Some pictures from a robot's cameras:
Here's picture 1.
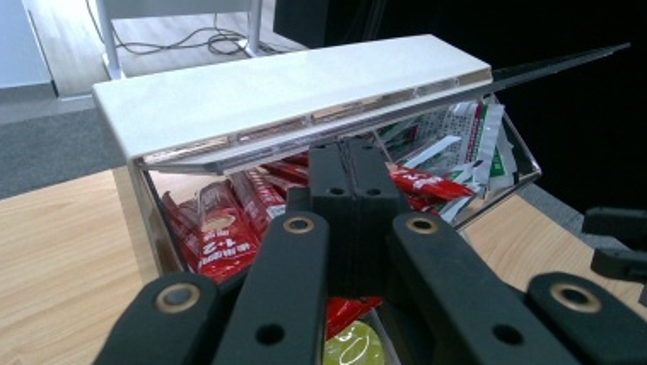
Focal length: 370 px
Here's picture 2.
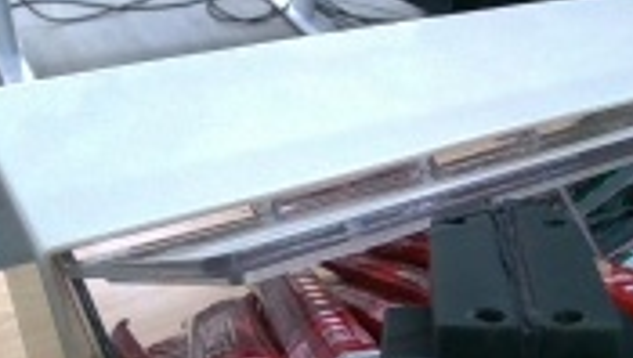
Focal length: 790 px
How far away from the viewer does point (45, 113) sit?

19.6 centimetres

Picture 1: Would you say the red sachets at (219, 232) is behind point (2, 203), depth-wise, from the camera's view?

No

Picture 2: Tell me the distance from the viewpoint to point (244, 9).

232.3 centimetres

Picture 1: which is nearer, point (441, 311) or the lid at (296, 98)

Point (441, 311)

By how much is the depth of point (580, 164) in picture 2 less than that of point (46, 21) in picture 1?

176.8 centimetres

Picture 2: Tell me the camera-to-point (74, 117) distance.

19.6 centimetres

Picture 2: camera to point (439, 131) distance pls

20.5 centimetres

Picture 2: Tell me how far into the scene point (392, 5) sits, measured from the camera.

239.7 centimetres

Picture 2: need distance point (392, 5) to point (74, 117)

227.5 centimetres

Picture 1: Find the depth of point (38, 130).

135.3 centimetres

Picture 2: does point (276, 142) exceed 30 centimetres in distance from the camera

No

